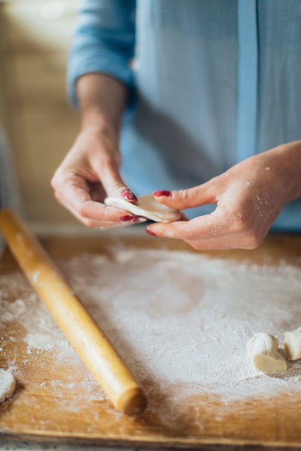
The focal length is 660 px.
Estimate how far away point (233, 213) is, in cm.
60.2
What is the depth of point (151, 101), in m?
0.823
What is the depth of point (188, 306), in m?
0.686
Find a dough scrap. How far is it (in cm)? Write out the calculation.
Pixel: (146, 208)
Edges: (105, 199), (180, 216)
Apparent span = √((180 - 105)² + (216 - 199)²) = 77 px
Real span ≈ 7.5 cm
Distance = focal length · real span / apparent span = 660 · 7.5 / 77 = 64.3 cm
